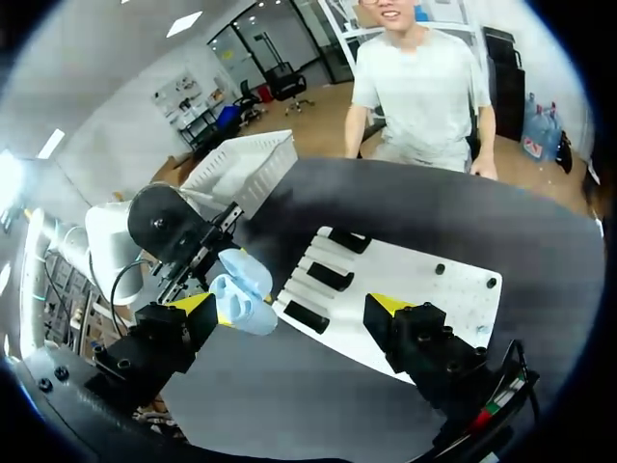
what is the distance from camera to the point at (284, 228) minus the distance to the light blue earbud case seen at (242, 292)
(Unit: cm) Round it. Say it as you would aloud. twenty-six centimetres
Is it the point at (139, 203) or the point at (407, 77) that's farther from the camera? the point at (407, 77)
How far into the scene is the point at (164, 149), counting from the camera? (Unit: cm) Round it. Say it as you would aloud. three hundred thirty centimetres
